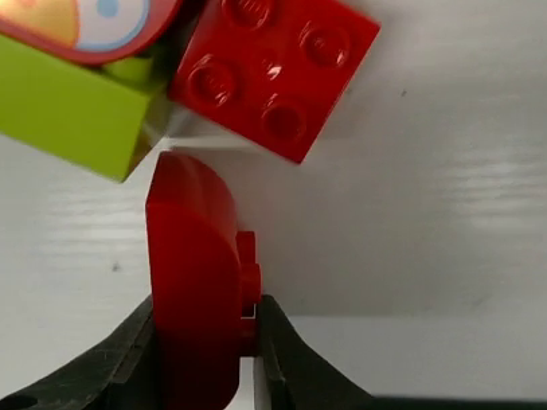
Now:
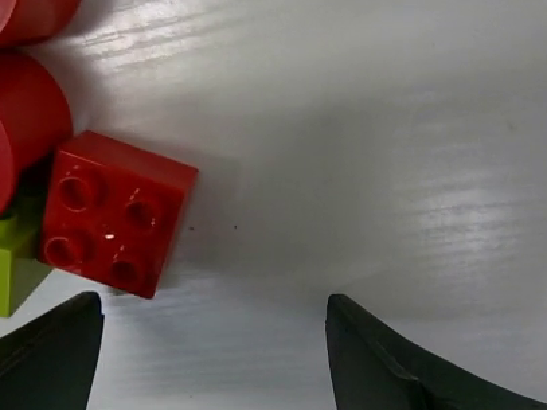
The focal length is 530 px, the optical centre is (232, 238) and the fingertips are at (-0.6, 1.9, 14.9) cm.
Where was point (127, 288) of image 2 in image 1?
[273, 146]
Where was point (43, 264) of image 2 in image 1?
[173, 103]
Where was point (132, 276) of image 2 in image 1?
[289, 130]
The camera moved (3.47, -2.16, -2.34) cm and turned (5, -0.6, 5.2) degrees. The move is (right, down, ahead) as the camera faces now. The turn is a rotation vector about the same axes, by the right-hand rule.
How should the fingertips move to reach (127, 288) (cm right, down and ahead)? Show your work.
In image 1: (273, 146)
Lens distortion: small
Corrected for the turn = (273, 146) rotated by (-5, 0.6, -5.2) degrees = (272, 189)
Shift in x = 272 - 127 = 145 px
Pixels from centre = 272 - 232 = 40 px
Depth = (focal length * move right - pixels from centre * move ahead) / shift = (530 * 3.47 - 40 * (-2.34)) / 145 = (1839.1 - (-93.6)) / 145 = 1932.7 / 145 = 13.3 cm
Right of the camera = (x - centre x) * depth / focal length = (127 - 232) * 13.3 / 530 = -2.6 cm
Down from the camera = (y - centre y) * depth / focal length = (288 - 238) * 13.3 / 530 = 1.3 cm
From the fingertips = (right, down, depth) - fingertips = (-2.6, 1.3, 13.3) - (-0.6, 1.9, 14.9) = (-2.0, -0.6, -1.6) cm
Between the fingers? maybe
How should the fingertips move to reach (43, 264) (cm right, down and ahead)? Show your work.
In image 1: (173, 103)
Lens distortion: small
Corrected for the turn = (173, 103) rotated by (-5, 0.6, -5.2) degrees = (170, 157)
Shift in x = 170 - 43 = 127 px
Pixels from centre = 170 - 232 = -62 px
Depth = (focal length * move right - pixels from centre * move ahead) / shift = (530 * 3.47 - (-62) * (-2.34)) / 127 = (1839.1 - 145.08) / 127 = 1694.02 / 127 = 13.3 cm
Right of the camera = (x - centre x) * depth / focal length = (43 - 232) * 13.3 / 530 = -4.7 cm
Down from the camera = (y - centre y) * depth / focal length = (264 - 238) * 13.3 / 530 = 0.7 cm
From the fingertips = (right, down, depth) - fingertips = (-4.7, 0.7, 13.3) - (-0.6, 1.9, 14.9) = (-4.1, -1.2, -1.6) cm
Between the fingers? no
